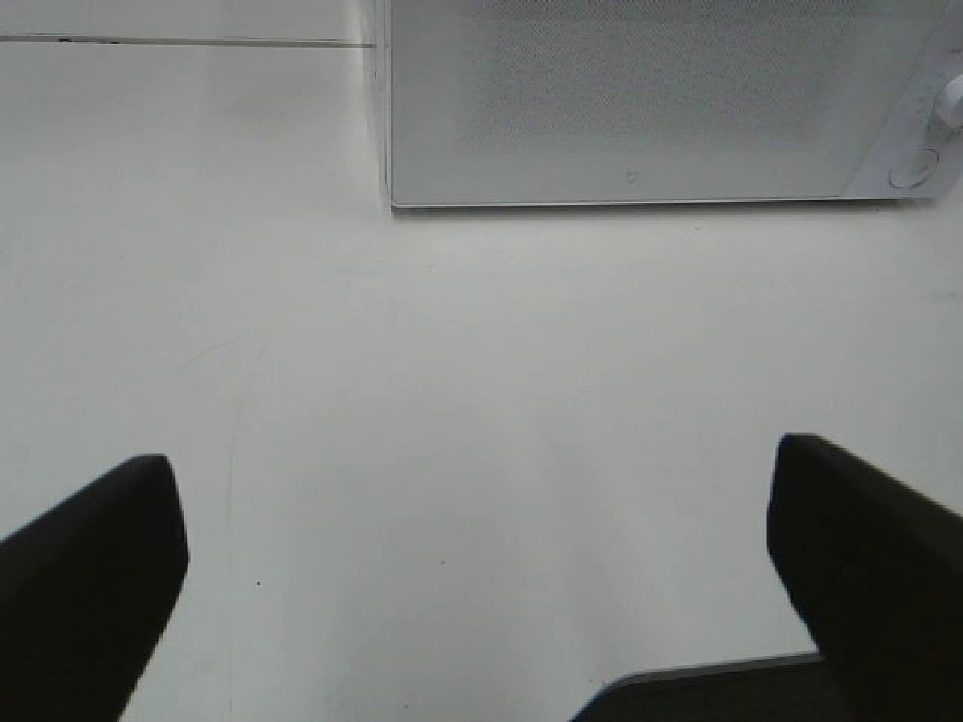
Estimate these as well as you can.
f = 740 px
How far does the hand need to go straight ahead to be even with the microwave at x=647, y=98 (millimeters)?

405 millimeters

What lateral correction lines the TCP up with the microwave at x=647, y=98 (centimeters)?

Right 11.6 centimeters

